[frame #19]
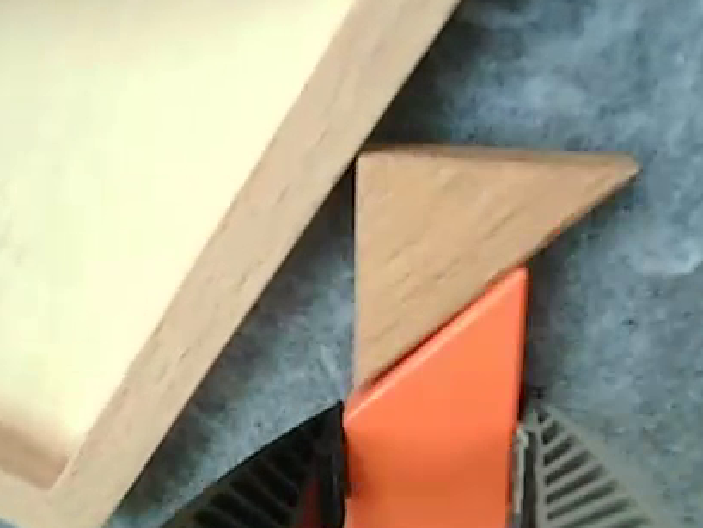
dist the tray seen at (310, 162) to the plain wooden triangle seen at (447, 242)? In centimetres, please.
2.0 cm
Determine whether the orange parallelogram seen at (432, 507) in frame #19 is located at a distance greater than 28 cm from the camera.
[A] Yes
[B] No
B
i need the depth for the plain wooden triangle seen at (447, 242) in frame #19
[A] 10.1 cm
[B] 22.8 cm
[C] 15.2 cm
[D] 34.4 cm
A
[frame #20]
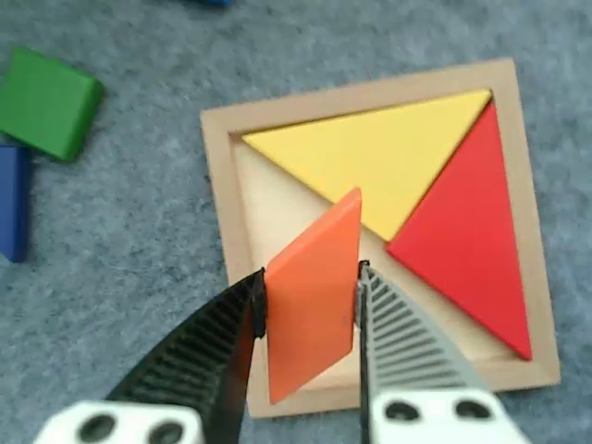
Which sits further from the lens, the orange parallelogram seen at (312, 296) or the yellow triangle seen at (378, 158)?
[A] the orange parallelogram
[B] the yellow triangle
B
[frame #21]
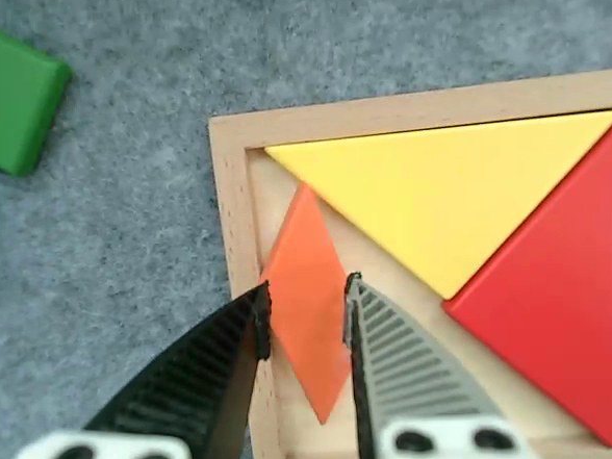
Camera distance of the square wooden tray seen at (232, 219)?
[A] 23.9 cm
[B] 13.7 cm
B
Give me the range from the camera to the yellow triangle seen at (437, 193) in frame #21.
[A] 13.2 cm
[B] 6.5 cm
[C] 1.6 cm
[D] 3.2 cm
A
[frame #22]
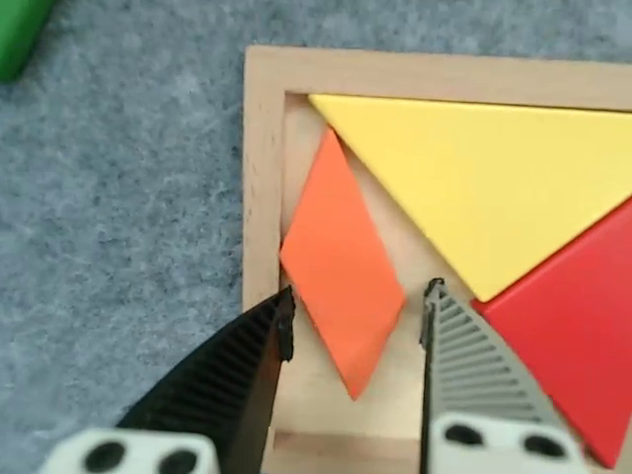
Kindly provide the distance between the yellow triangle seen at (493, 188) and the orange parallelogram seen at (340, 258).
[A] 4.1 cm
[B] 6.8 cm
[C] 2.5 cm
A
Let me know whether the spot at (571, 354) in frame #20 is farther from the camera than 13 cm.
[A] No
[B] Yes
B
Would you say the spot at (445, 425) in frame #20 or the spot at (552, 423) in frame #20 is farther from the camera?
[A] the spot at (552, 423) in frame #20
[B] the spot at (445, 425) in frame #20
A
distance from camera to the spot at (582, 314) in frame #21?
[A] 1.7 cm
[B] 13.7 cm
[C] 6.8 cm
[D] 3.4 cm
B
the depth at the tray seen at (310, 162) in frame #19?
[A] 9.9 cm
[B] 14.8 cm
A
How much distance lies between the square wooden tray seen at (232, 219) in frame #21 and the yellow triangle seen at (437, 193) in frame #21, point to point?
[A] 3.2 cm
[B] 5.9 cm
B
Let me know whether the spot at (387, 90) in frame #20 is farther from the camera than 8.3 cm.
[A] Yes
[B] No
A
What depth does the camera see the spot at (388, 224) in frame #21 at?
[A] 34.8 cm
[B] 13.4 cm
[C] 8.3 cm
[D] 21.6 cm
B
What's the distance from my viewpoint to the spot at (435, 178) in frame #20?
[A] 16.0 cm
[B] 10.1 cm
A
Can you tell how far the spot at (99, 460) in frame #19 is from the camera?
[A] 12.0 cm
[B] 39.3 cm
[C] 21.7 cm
A
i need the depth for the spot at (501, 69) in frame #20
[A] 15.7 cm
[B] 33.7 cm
A
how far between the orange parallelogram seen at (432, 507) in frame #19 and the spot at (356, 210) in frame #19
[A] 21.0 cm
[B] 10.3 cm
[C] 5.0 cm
C
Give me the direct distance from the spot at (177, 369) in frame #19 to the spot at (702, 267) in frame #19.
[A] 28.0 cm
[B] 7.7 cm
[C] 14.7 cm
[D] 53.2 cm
B
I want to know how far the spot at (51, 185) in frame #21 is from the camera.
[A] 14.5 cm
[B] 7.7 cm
A
